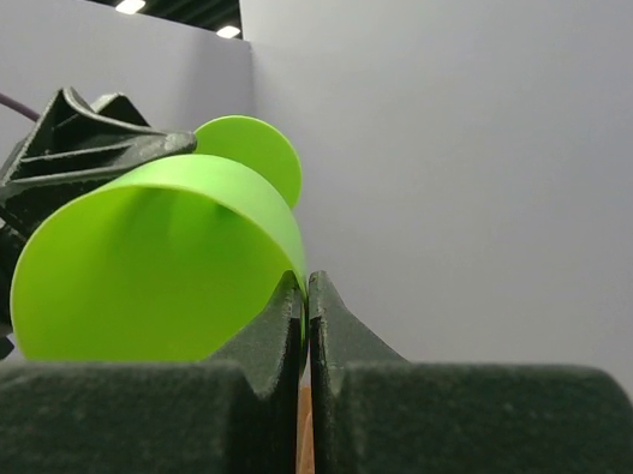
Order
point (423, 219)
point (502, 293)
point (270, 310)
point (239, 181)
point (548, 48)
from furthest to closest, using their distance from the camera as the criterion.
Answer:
1. point (423, 219)
2. point (502, 293)
3. point (548, 48)
4. point (239, 181)
5. point (270, 310)

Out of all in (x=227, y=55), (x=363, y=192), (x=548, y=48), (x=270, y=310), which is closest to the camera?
(x=270, y=310)

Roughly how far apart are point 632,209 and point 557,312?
0.480ft

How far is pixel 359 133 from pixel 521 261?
30.9 centimetres

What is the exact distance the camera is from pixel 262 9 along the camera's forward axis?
0.87 meters

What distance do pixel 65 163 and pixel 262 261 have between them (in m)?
0.10

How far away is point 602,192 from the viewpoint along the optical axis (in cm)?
53.8

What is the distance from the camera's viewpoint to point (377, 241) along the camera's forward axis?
742 mm

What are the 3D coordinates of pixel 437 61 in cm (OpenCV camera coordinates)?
(16.8, -24.3, 65.0)

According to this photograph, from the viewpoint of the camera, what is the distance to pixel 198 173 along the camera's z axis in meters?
0.14

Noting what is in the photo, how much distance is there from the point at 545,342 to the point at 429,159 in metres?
0.29

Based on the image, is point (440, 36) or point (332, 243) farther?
point (332, 243)

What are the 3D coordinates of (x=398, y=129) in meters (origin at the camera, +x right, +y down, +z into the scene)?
(0.121, -0.161, 0.701)

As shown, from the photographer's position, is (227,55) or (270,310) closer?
(270,310)

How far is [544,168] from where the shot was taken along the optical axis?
57.6 centimetres

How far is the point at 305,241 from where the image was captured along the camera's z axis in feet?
2.75

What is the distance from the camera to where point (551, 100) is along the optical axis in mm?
561

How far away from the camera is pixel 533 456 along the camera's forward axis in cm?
3.1

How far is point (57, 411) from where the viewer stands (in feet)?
0.11

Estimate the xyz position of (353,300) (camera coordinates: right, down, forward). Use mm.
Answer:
(61, 104, 780)

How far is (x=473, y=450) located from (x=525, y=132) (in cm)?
62.4

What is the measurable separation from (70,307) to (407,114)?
2.015 feet

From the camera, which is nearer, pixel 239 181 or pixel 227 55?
pixel 239 181
